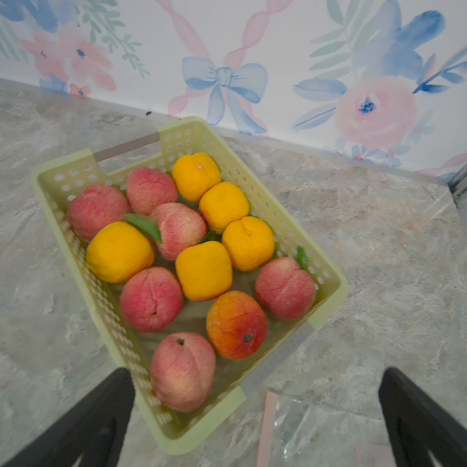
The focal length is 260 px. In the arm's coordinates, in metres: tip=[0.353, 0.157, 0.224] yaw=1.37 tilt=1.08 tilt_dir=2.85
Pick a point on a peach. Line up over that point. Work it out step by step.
Peach: at (183, 376)
Where the gripper would land: (230, 407)
Gap right in the picture ≈ -0.042 m
Gap up in the picture ≈ 0.022 m
Picture right, in the arm's axes = (cos(yaw), sin(yaw)) = (cos(1.37), sin(1.37)) = (0.199, 0.980)
Picture up, in the arm's axes = (-sin(yaw), cos(yaw)) = (-0.980, 0.199)
Move = gap right · picture right + gap up · picture up = -0.042 · (0.199, 0.980) + 0.022 · (-0.980, 0.199) = (-0.030, -0.037) m
Target = tip + move = (0.353, 0.157) + (-0.030, -0.037) = (0.323, 0.120) m
Length of the move = √((-0.030)² + (-0.037)²) = 0.048 m
Lined up before moving (within 0.02 m)? 0.048 ≥ 0.02, so no
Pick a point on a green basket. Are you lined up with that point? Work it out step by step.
Green basket: at (63, 178)
Where the gripper would land: (230, 407)
Gap right in the picture ≈ -0.202 m
Gap up in the picture ≈ 0.201 m
Picture right, in the arm's axes = (cos(yaw), sin(yaw)) = (cos(1.37), sin(1.37)) = (0.199, 0.980)
Picture up, in the arm's axes = (-sin(yaw), cos(yaw)) = (-0.980, 0.199)
Move = gap right · picture right + gap up · picture up = -0.202 · (0.199, 0.980) + 0.201 · (-0.980, 0.199) = (-0.237, -0.158) m
Target = tip + move = (0.353, 0.157) + (-0.237, -0.158) = (0.116, -0.001) m
Length of the move = √((-0.237)² + (-0.158)²) = 0.285 m
Lined up (within 0.02 m)? 0.285 ≥ 0.02, so no
